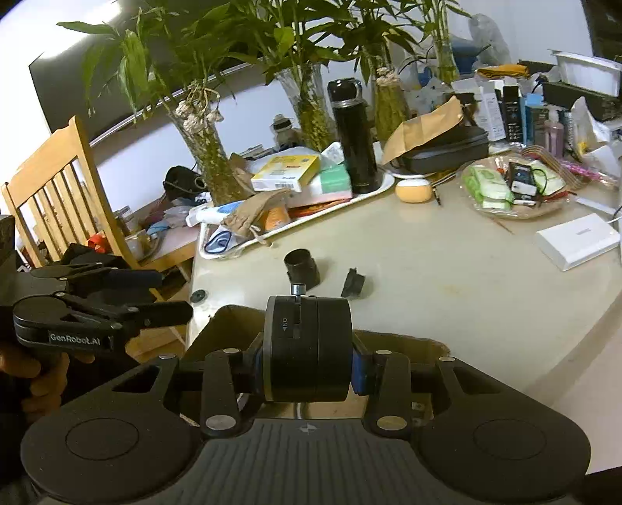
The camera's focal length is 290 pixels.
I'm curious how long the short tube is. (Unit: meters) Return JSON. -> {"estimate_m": 0.060}
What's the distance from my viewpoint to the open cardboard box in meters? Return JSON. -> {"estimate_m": 0.318}
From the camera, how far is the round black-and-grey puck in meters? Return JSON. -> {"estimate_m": 0.106}
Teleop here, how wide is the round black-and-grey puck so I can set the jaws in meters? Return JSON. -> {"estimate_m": 0.034}
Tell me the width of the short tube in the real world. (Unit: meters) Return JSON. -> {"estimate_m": 0.041}
